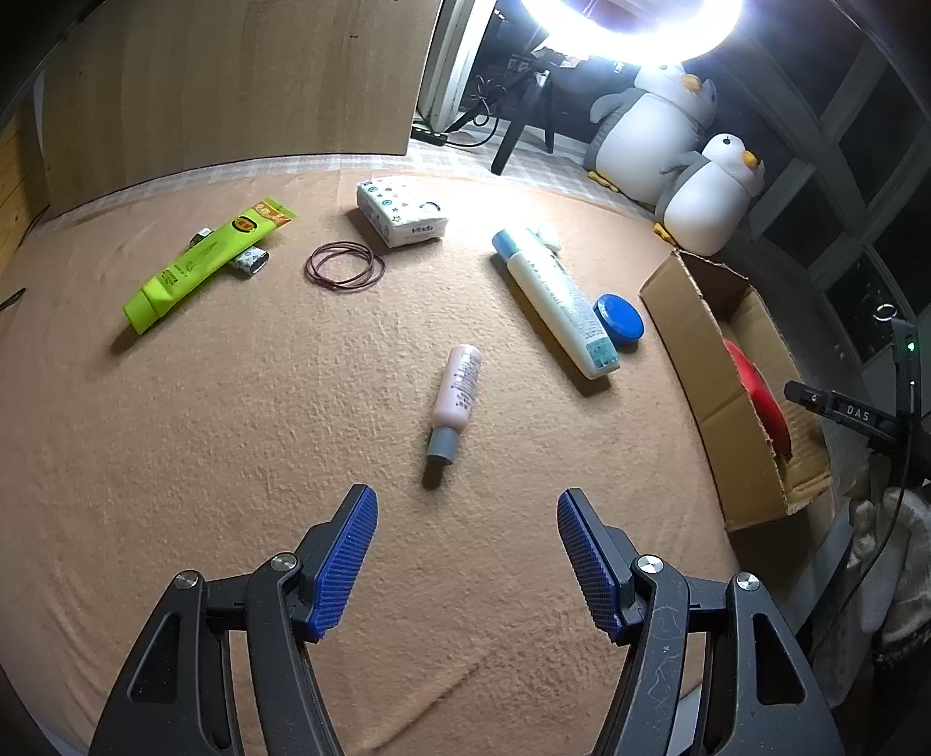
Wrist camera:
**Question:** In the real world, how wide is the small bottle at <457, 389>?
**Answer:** 0.8 inches

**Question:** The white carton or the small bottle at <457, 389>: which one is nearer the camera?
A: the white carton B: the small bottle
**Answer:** B

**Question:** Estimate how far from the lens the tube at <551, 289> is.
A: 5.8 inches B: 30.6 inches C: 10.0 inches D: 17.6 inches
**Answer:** C

